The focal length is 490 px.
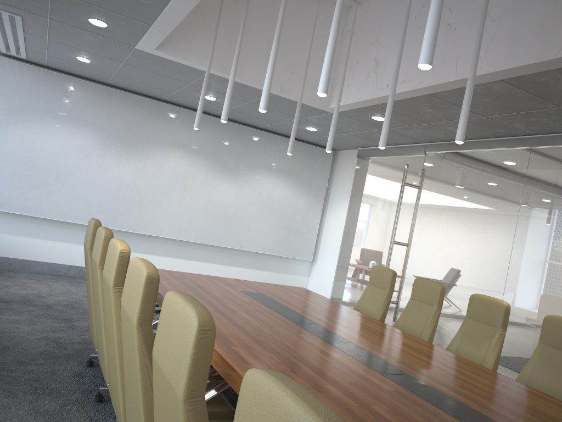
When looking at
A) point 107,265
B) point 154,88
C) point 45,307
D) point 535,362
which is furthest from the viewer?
point 154,88

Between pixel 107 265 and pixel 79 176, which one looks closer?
pixel 107 265

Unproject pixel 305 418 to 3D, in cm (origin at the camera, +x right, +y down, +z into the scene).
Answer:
(4, 38, 89)

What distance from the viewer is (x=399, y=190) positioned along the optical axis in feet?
28.8

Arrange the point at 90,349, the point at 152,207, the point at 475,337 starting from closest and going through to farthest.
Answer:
the point at 475,337 → the point at 90,349 → the point at 152,207

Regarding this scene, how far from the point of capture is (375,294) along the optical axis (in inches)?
239

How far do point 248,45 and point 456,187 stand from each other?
151 inches

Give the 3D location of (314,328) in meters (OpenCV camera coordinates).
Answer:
(0.28, 0.99, 4.08)

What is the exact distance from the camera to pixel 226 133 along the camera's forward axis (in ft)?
31.7

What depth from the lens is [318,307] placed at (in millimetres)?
5176

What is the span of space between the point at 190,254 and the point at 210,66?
4.64 metres

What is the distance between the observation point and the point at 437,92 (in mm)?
5545

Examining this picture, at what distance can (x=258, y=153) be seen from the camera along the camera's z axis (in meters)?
9.99

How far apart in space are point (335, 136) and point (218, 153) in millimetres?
2322

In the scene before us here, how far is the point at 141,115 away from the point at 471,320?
21.9 feet

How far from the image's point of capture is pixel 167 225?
9271 mm

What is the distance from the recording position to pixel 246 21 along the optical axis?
6536 mm

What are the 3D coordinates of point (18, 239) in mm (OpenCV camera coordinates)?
(-4502, 495, 8360)

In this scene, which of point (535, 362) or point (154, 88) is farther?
point (154, 88)

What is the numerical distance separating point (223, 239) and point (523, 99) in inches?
243

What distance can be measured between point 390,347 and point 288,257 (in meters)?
6.82

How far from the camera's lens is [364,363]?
3285mm

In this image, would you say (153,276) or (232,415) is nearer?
(153,276)
